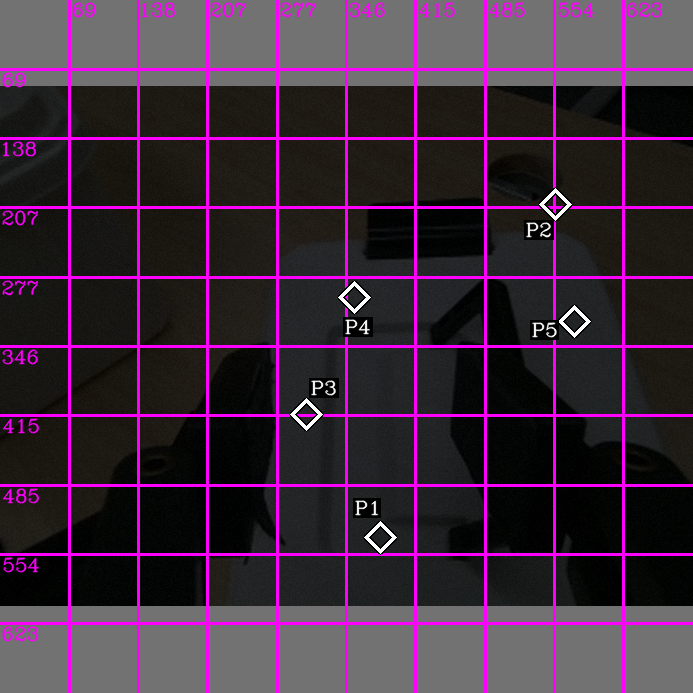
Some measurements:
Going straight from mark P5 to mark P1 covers 14 centimeters.
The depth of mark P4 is 25 centimeters.
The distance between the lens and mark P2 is 31 centimeters.
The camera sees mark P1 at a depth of 19 centimeters.
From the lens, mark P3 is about 22 centimeters away.
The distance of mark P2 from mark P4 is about 16 centimeters.
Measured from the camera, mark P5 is 23 centimeters away.
